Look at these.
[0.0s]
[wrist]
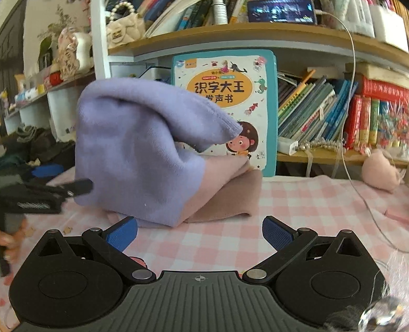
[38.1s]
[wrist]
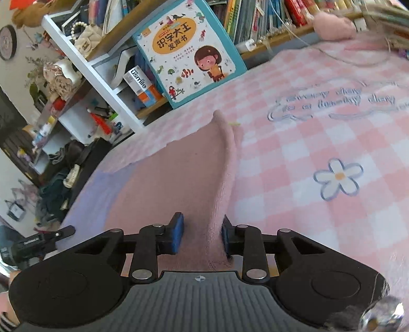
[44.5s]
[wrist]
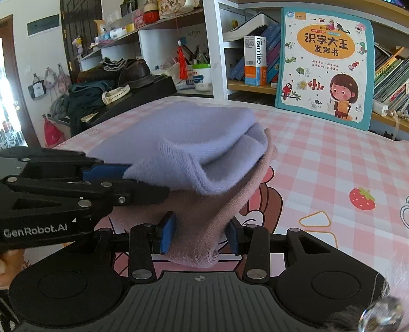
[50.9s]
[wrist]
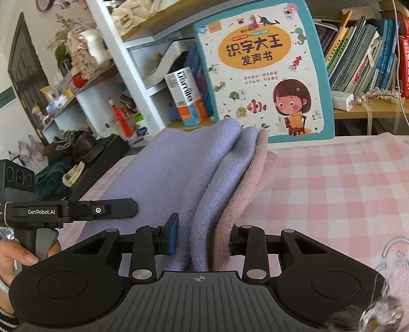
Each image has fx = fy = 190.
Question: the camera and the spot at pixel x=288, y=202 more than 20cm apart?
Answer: Yes

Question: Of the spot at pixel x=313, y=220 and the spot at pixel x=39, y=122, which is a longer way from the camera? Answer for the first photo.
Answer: The spot at pixel x=39, y=122

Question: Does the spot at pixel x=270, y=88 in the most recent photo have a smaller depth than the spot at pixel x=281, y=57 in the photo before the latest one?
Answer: Yes

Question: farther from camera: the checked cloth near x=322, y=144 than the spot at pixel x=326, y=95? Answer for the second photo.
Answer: No

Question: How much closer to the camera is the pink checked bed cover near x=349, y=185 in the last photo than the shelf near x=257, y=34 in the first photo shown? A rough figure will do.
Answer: 14cm

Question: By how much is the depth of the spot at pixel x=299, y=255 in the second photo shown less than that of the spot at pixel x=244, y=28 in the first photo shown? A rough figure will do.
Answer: 26cm

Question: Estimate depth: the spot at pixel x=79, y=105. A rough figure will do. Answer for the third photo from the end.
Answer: 88cm

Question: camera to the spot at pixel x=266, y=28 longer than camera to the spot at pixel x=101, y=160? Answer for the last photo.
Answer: No

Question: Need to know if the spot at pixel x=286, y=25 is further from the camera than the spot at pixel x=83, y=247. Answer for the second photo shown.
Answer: Yes

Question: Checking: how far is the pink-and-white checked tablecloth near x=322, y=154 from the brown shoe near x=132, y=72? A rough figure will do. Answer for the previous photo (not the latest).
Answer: 60cm

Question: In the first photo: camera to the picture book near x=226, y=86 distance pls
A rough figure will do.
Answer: 40cm

